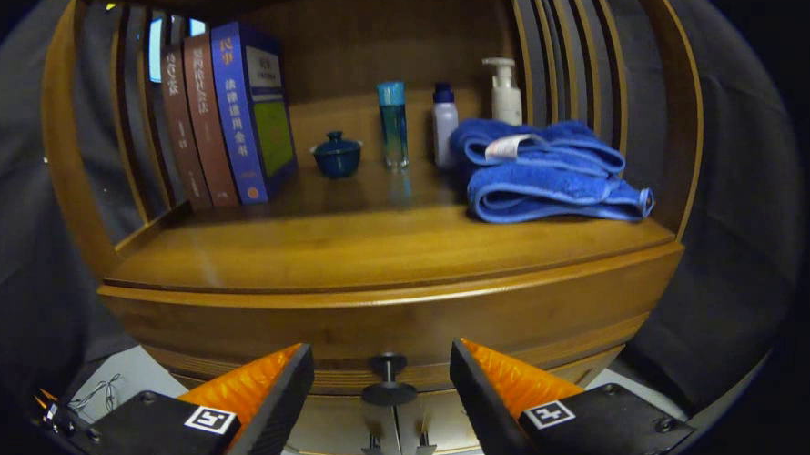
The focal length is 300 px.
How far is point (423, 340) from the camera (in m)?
0.174
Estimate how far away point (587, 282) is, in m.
0.155
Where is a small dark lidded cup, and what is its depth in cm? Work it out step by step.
Pixel: (336, 155)
Opposite edges: (312, 155), (360, 155)
Span in pixels = 360 − 312 = 48 px
Real span ≈ 6.3 cm
Depth = focal length × real span / span in pixels = 300 × 6.3 / 48 = 39.4 cm
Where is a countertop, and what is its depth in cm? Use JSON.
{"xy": [372, 245], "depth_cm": 21.7}
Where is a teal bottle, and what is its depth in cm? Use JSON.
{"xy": [390, 126], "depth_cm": 37.3}
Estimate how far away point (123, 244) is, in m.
0.222
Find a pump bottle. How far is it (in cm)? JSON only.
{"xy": [505, 93], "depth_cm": 34.9}
